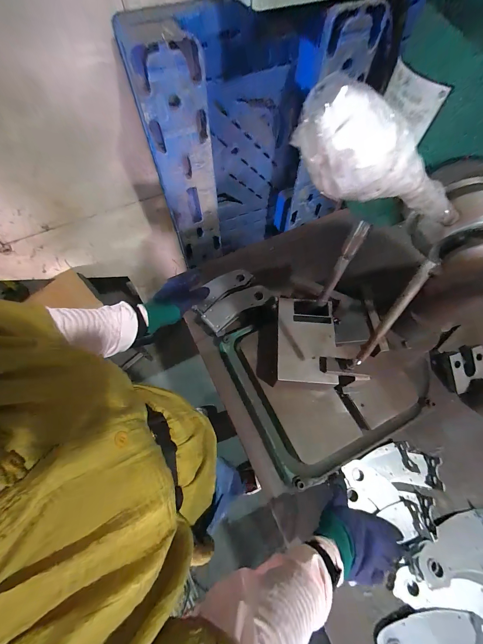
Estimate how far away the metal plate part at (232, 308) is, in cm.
64.3
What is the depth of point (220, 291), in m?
0.678
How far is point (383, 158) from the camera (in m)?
0.123
